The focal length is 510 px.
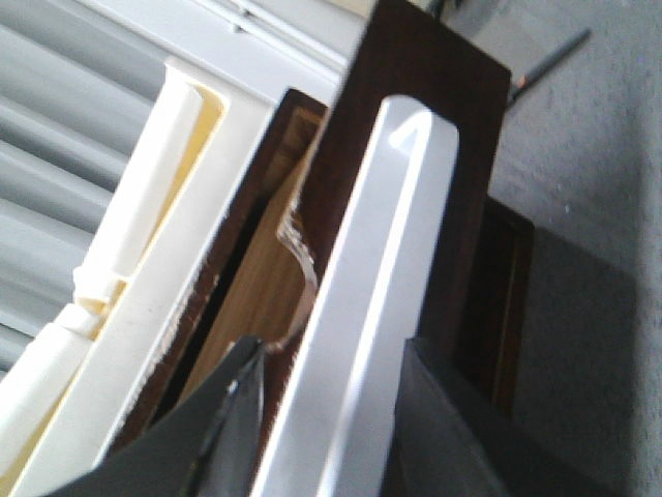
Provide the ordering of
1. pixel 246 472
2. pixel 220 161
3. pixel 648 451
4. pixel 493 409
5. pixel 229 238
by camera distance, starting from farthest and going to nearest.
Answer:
pixel 220 161 → pixel 229 238 → pixel 648 451 → pixel 246 472 → pixel 493 409

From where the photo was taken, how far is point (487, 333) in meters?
0.33

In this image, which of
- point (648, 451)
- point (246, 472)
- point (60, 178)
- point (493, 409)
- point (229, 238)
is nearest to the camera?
point (493, 409)

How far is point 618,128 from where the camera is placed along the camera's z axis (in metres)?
0.35

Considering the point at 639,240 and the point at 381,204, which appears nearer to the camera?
the point at 381,204

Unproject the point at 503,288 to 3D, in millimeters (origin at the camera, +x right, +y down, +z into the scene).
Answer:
(116, 41, 346)

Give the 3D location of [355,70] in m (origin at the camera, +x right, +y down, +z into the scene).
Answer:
(0.010, -0.066, 0.216)

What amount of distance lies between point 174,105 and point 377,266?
19.5 centimetres

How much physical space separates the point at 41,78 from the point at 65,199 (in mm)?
229

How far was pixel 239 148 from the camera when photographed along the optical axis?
31.8cm

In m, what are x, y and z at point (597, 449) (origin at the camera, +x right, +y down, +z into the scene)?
(0.132, 0.111, 0.256)

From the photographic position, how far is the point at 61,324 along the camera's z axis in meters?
0.26

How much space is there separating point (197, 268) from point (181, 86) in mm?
120

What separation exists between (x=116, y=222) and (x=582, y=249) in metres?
0.28

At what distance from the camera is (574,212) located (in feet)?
1.16

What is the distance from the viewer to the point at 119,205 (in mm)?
285

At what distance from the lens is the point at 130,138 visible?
89.6cm

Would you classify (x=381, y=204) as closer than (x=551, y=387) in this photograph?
Yes

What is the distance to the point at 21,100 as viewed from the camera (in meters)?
0.84

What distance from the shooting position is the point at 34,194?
78.5 cm

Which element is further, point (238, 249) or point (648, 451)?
point (238, 249)

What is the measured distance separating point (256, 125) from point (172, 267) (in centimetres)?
10.8
